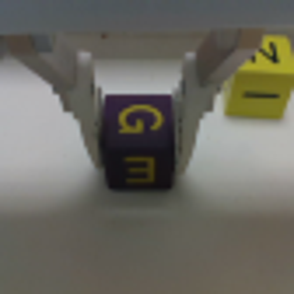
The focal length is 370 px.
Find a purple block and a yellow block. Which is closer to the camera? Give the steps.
Purple block: pixel (145, 145), depth ≈ 17.1 cm
Yellow block: pixel (260, 85), depth ≈ 20.7 cm
Comparison: 17.1 < 20.7
Closer: purple block
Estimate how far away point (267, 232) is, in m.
0.175
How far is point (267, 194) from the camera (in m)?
0.188
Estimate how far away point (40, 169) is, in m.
0.197
